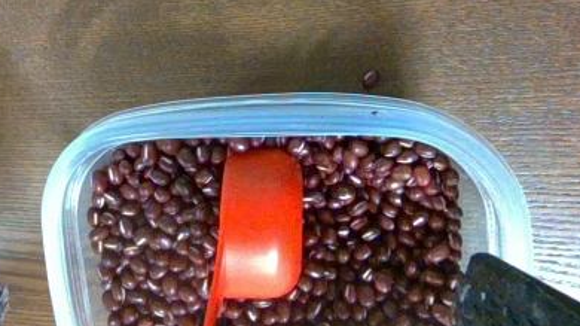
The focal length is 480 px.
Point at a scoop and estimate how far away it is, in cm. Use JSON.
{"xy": [261, 221], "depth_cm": 15.5}
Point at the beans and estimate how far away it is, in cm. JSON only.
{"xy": [387, 247], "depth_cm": 18.0}
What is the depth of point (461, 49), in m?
0.201
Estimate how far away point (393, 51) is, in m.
0.208
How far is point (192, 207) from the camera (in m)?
0.178
